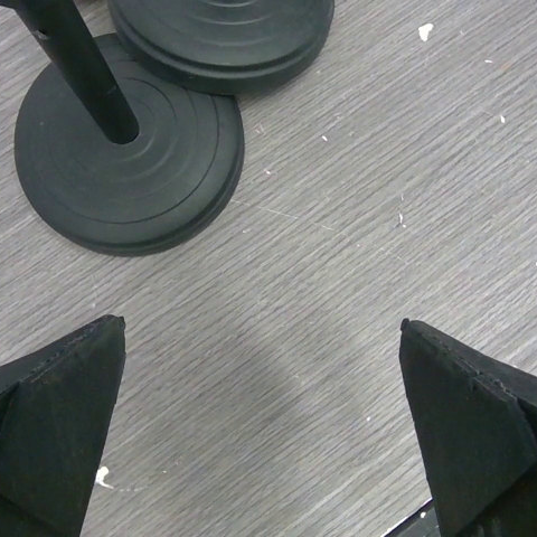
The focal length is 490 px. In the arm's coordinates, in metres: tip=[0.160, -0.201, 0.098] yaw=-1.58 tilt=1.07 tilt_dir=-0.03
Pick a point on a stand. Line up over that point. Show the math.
Stand: at (222, 47)
Going straight down, the gripper lands at: (256, 342)
Error right in the image ≈ -0.017 m
Error up in the image ≈ 0.132 m
Image right, in the arm's axes = (cos(yaw), sin(yaw)) = (cos(-1.58), sin(-1.58)) = (-0.009, -1.000)
Image up, in the arm's axes = (-sin(yaw), cos(yaw)) = (1.000, -0.009)
Move = error right × image right + error up × image up = -0.017 × (-0.009, -1.000) + 0.132 × (1.000, -0.009) = (0.132, 0.016) m
Goal = tip + move = (0.160, -0.201) + (0.132, 0.016) = (0.292, -0.185) m
Length of the move = √(0.132² + 0.016²) = 0.133 m
Lined up to begin with (within 0.02 m)? 0.133 ≥ 0.02, so no
